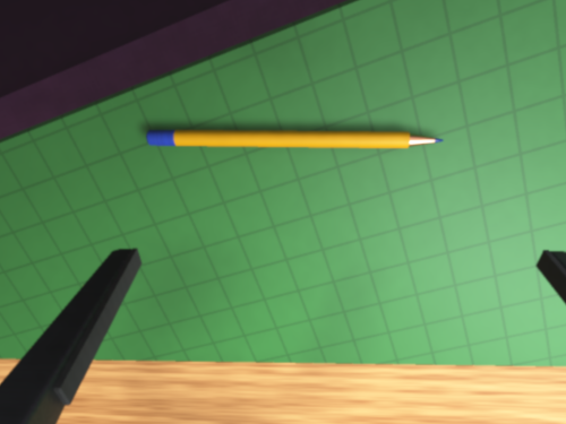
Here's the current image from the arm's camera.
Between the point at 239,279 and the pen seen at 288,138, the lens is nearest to the pen seen at 288,138.
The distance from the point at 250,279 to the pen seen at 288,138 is 8 cm.
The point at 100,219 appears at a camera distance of 21 cm.
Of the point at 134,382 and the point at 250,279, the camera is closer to the point at 250,279.
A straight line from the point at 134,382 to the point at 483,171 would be 25 cm long.
